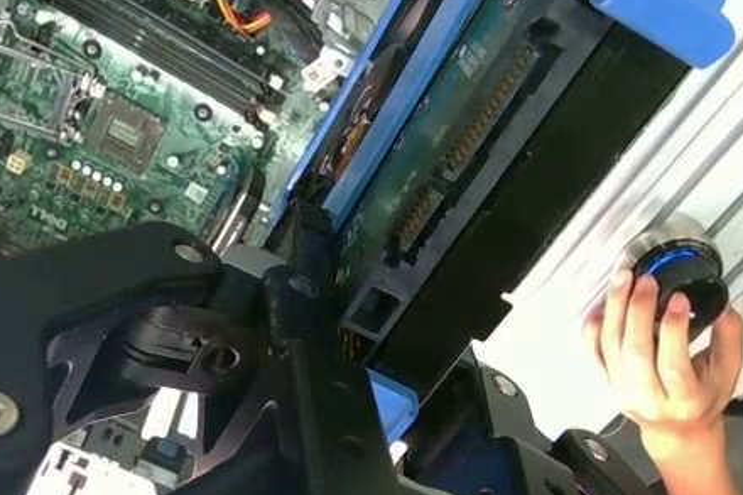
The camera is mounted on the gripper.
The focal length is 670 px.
1. Determine whether the chip at 124,132 is wider than 60 mm. Write 1 for yes and 0 for no.
0
2. Depth of the chip at 124,132 from the viewer?
429 mm
